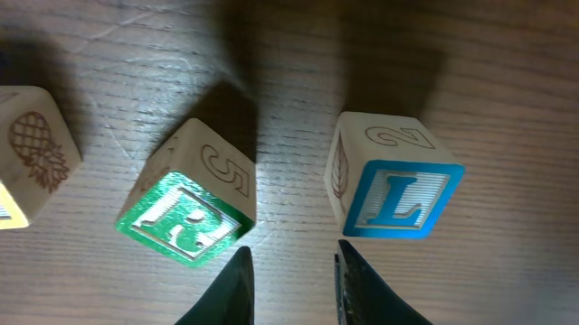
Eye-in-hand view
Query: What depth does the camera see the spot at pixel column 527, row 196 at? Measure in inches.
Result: I'd say 5.3 in.
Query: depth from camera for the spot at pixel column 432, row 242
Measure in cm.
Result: Somewhere near 14.7 cm.
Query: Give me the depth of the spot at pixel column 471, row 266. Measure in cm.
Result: That's 16.3 cm.
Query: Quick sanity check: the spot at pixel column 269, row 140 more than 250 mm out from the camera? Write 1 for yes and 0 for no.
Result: 0
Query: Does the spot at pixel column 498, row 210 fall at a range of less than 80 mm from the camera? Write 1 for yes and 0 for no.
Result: 0
